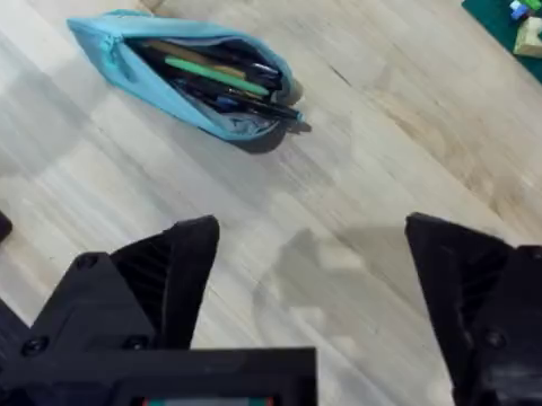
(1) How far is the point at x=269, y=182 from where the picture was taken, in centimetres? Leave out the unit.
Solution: 46.2
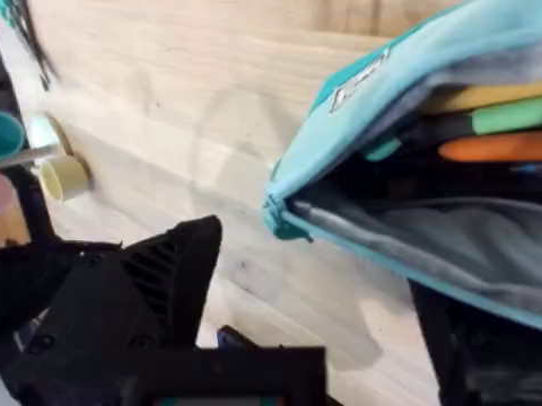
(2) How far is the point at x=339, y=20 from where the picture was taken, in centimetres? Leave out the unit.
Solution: 22.2
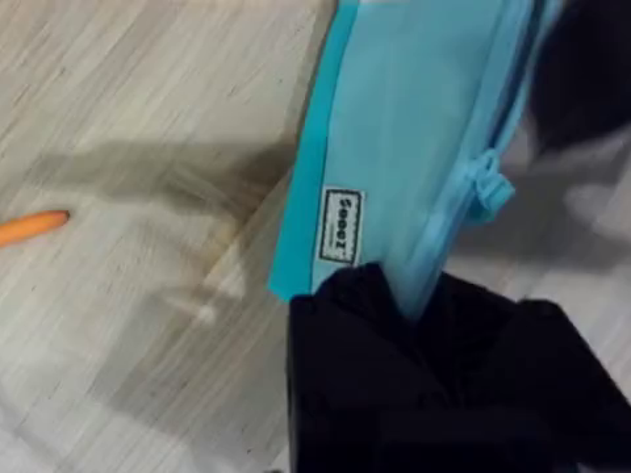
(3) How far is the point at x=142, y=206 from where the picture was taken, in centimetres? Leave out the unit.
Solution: 23.7
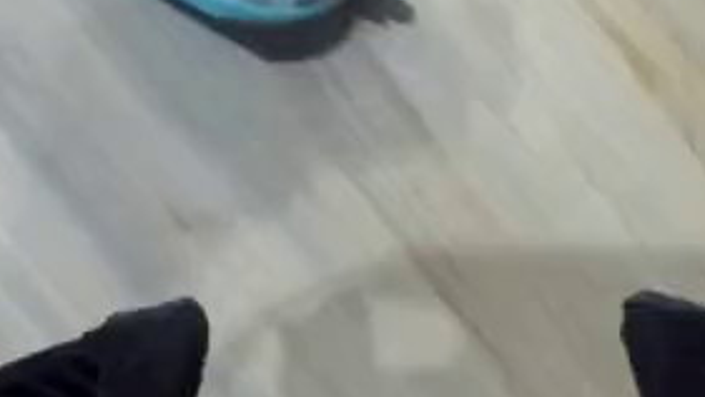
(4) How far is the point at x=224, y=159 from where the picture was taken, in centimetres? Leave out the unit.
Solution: 43.7
